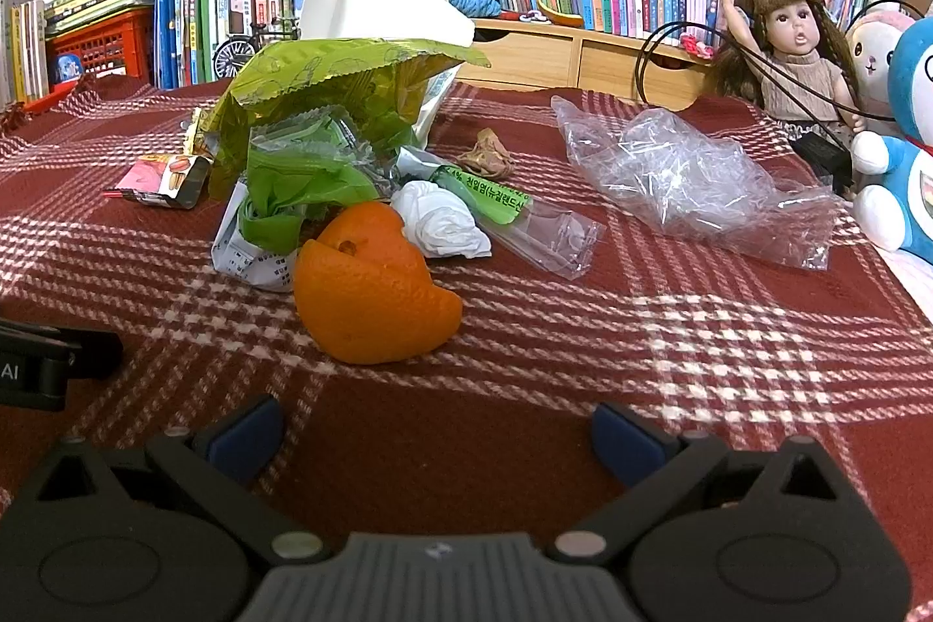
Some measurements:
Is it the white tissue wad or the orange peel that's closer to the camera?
the orange peel

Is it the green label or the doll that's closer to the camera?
the green label

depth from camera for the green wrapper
roughly 0.176 meters

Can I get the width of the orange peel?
roughly 0.049 meters

